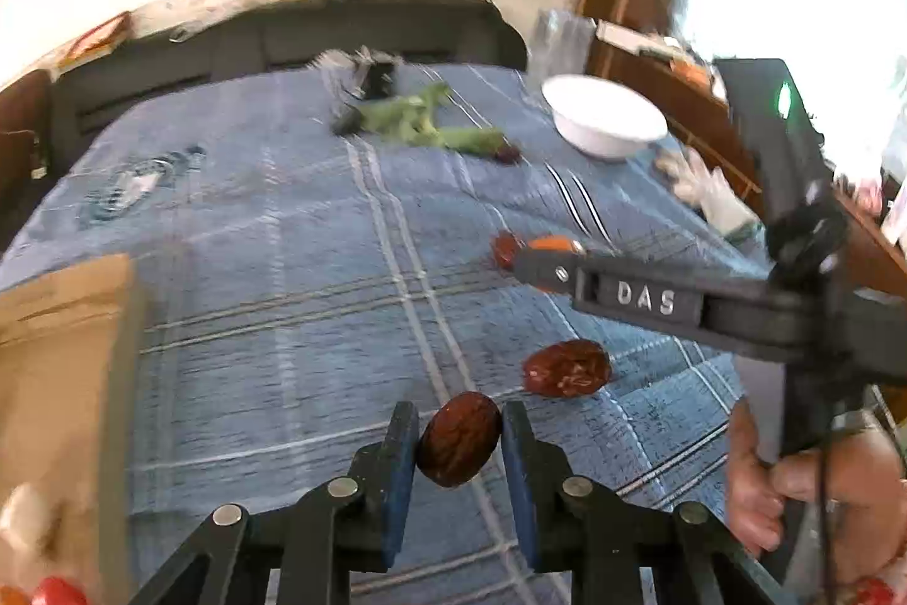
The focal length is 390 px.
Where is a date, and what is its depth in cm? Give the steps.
Location: (564, 369)
Edges: (563, 342), (570, 397)
Apparent size = √((570 - 563)² + (397 - 342)²) = 55 px
Real size ≈ 2.7 cm
Distance from the camera = focal length · real size / apparent size = 390 · 2.7 / 55 = 19.1 cm
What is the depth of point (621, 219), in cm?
28.6
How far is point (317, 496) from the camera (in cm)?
7.3
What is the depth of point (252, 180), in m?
0.27
